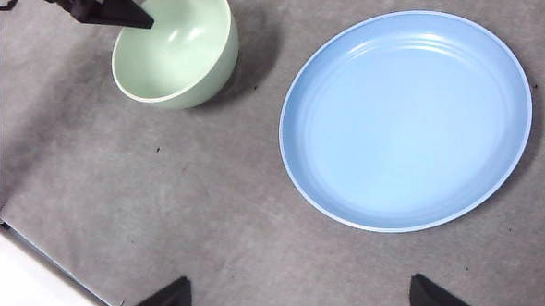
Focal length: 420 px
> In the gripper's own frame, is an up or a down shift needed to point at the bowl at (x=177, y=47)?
up
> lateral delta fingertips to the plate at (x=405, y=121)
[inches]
3.6 to the right
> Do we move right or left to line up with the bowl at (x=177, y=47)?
left
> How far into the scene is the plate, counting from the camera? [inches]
14.1
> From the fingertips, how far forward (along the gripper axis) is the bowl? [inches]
14.8
